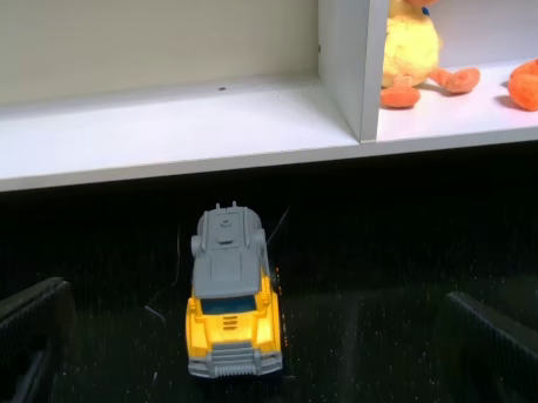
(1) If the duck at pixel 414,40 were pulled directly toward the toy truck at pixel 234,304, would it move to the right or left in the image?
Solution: left
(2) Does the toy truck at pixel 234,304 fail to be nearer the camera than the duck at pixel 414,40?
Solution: no
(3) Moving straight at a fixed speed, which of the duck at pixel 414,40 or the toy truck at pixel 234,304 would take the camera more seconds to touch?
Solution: the duck
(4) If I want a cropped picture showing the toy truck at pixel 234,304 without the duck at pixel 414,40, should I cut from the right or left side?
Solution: right
